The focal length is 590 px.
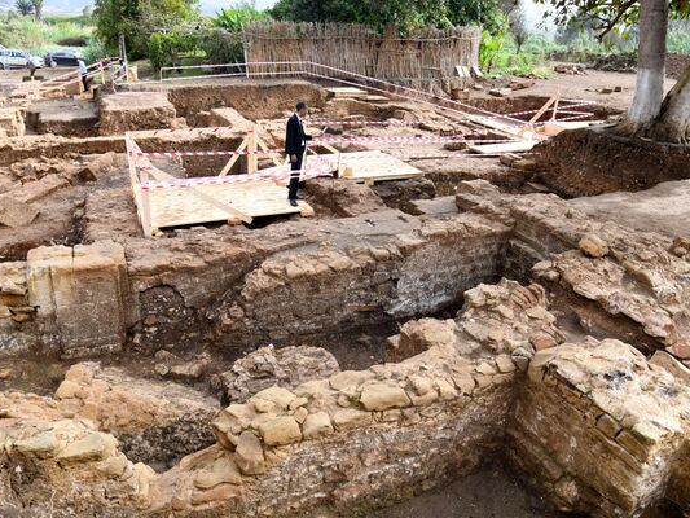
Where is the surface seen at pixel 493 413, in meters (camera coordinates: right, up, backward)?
(1.15, -1.19, -4.56)

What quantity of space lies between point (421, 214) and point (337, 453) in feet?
15.6

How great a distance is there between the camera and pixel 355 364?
19.8 feet

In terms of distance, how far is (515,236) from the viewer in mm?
7158

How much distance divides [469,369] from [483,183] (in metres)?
4.60

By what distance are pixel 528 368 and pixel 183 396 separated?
283 cm

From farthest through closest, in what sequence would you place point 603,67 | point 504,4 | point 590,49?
point 504,4, point 590,49, point 603,67

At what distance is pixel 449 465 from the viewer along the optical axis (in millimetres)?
4514

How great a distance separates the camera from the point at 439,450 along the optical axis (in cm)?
439

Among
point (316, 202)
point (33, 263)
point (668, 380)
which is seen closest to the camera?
point (668, 380)

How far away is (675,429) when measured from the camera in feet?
12.1

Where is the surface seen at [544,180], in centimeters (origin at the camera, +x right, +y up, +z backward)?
(382, 150, -1134)

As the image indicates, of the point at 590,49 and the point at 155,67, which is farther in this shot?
the point at 590,49

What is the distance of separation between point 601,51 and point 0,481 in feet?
114

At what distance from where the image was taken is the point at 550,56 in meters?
30.5

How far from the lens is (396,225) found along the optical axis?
7.00m

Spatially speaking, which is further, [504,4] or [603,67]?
[504,4]

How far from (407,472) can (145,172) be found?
6.32m

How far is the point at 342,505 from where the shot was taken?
414cm

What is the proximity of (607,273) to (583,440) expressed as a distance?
2380mm

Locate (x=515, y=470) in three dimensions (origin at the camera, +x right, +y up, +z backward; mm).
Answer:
(1340, -1661, -4635)

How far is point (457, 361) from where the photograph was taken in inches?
177
